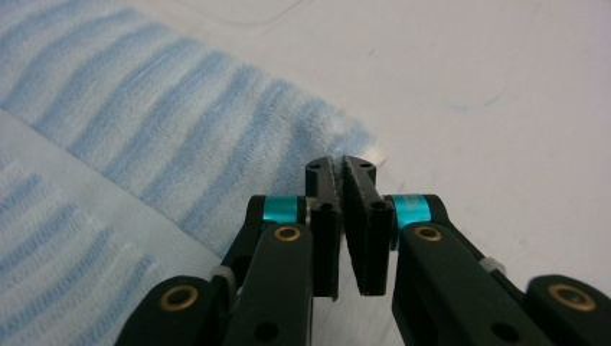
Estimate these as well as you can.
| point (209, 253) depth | 9.5 centimeters |
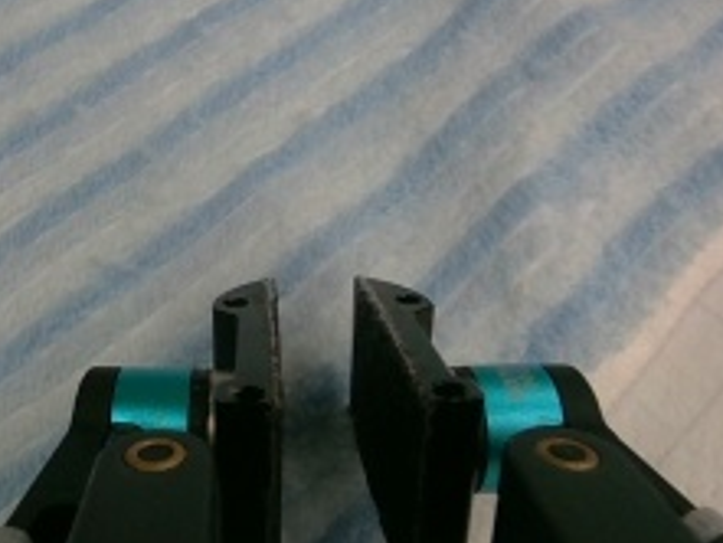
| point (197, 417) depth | 7.6 centimeters |
